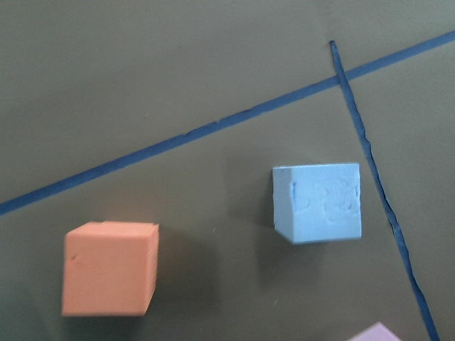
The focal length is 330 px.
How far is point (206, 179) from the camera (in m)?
0.29
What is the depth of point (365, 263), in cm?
29.6
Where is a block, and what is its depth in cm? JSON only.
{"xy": [316, 197], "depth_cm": 23.7}
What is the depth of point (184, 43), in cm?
28.9
